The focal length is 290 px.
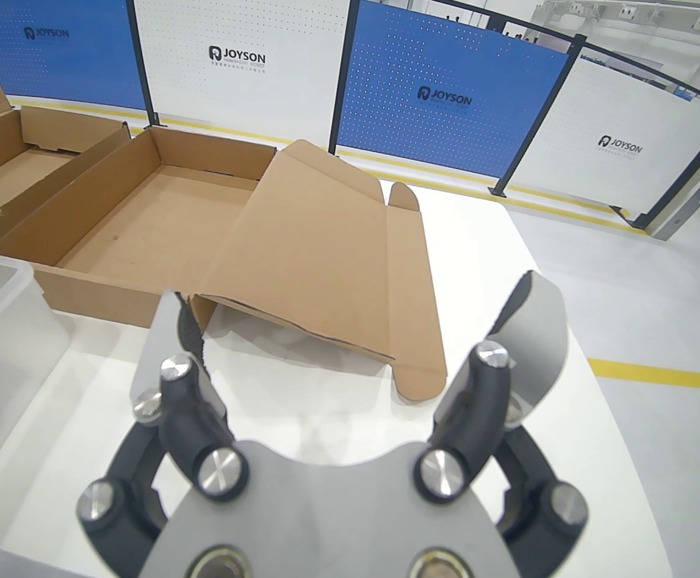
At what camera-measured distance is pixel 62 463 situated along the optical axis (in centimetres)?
20.4

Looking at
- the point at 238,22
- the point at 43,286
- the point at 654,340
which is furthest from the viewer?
the point at 238,22

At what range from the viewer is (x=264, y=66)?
1945 mm

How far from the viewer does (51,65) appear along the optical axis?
1890mm

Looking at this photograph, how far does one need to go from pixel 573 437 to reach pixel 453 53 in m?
2.356

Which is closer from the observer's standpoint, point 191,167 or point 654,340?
point 191,167

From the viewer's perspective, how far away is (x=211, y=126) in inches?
89.75

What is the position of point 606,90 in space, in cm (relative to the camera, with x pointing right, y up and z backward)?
(179.6, 137.7, -190.3)

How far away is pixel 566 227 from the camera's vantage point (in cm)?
230.8

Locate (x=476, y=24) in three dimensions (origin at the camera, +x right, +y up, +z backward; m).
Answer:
(0.844, 1.738, -1.789)

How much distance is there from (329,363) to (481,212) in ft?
1.461

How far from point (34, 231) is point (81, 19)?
9.138 feet

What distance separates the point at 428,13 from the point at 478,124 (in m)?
0.832

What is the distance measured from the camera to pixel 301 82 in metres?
2.015

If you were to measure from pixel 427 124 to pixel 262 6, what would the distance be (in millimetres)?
1380

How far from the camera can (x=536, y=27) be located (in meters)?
1.775

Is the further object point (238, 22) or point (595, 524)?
point (238, 22)

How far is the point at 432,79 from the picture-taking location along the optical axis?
196.9cm

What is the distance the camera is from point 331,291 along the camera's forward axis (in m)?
0.317

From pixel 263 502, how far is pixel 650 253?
334.9 cm

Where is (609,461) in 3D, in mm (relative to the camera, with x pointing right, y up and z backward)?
(266, -176, -295)

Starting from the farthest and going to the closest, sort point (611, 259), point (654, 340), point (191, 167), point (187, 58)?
point (611, 259)
point (187, 58)
point (654, 340)
point (191, 167)

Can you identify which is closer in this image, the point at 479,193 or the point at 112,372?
the point at 112,372
